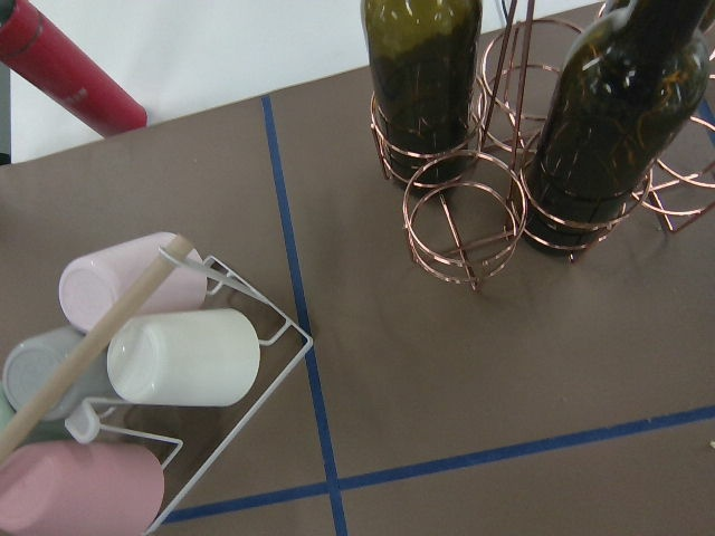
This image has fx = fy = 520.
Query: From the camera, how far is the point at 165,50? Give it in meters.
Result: 0.665 meters
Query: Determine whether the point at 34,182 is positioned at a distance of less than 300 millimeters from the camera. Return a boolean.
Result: False
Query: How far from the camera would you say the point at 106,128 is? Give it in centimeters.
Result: 61.9 centimeters
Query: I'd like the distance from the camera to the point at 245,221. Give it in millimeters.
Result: 513 millimeters
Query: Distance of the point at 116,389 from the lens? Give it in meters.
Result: 0.337 meters
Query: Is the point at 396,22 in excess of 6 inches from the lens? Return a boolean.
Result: True
